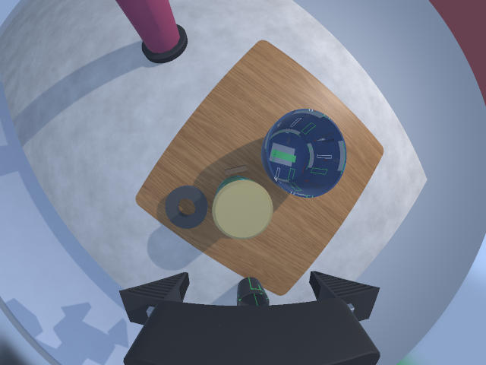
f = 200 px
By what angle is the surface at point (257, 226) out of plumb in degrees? 89°
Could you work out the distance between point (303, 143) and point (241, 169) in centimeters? 13 cm
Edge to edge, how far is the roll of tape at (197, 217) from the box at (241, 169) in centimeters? 5 cm
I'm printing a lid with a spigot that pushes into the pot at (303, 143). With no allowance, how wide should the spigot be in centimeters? 11 cm
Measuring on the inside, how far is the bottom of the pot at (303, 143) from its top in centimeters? 9 cm
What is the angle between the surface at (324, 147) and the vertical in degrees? 9°
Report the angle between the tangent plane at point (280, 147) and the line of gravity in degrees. 90°
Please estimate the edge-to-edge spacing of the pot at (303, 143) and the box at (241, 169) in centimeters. 2 cm
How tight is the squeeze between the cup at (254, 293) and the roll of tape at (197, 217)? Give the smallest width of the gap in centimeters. 14 cm
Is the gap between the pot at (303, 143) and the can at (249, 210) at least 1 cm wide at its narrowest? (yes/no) Yes
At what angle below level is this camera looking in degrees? 83°
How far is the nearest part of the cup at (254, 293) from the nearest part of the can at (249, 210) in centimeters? 12 cm
